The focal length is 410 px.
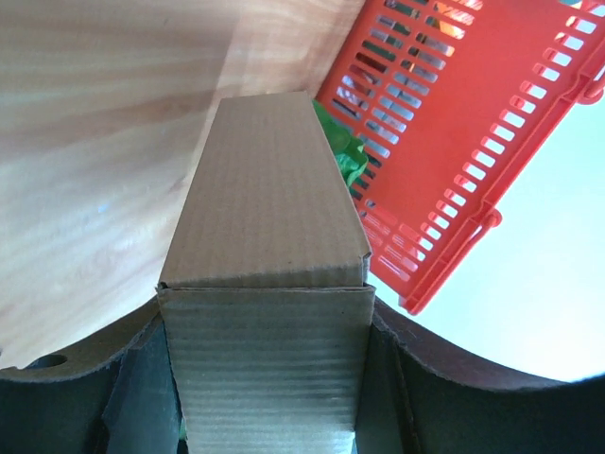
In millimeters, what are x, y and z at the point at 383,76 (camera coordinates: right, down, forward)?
(89, -169, 466)

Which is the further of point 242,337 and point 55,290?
point 55,290

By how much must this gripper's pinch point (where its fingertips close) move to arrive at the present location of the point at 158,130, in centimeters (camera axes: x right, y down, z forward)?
(-6.7, -7.3, 7.3)

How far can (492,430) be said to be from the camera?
54mm

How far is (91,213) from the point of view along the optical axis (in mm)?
205

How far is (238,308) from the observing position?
97 millimetres

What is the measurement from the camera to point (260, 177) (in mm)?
135

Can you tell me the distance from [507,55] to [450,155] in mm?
109

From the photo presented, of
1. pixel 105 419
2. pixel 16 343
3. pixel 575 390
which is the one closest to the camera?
pixel 575 390

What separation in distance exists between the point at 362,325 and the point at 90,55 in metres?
0.14

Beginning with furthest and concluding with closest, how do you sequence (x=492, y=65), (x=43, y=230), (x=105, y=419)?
(x=492, y=65) → (x=43, y=230) → (x=105, y=419)

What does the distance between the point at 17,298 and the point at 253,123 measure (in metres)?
0.14

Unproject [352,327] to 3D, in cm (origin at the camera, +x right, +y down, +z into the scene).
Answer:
(1.2, 2.5, 10.3)

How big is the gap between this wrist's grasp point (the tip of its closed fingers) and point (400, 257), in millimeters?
373

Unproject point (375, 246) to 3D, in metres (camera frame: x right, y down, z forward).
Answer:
(0.088, 0.024, 0.507)

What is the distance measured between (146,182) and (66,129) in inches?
3.28

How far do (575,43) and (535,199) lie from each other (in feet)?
1.28

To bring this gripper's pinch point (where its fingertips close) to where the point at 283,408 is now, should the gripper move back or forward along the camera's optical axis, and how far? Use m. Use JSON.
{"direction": "back", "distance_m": 0.034}

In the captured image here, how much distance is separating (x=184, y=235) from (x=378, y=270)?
427 millimetres

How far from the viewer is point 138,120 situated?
7.88 inches

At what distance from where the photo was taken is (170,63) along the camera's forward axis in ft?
0.65

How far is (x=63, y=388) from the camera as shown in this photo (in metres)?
0.05

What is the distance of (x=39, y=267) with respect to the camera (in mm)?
189

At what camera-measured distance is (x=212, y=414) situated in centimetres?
11.4

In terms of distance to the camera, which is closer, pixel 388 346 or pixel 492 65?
pixel 388 346

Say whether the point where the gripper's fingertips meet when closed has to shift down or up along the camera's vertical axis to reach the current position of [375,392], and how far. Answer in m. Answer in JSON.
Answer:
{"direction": "down", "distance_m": 0.021}

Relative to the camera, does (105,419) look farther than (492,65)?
No
